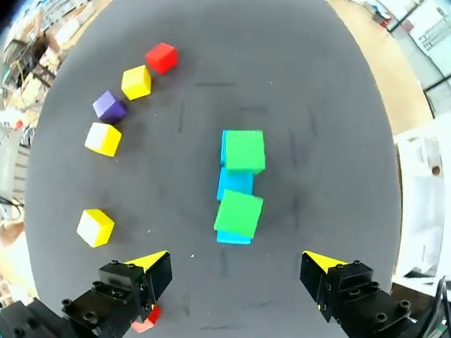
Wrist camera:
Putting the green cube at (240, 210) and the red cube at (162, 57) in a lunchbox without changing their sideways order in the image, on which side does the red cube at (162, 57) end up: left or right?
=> Left
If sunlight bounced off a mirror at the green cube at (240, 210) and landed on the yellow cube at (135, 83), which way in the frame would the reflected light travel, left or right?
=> Left
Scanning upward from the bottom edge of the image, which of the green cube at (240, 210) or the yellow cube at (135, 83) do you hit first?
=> The green cube
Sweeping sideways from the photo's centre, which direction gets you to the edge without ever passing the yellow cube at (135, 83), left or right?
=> Right
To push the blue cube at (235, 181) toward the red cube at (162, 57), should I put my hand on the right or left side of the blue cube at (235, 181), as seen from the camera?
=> Right
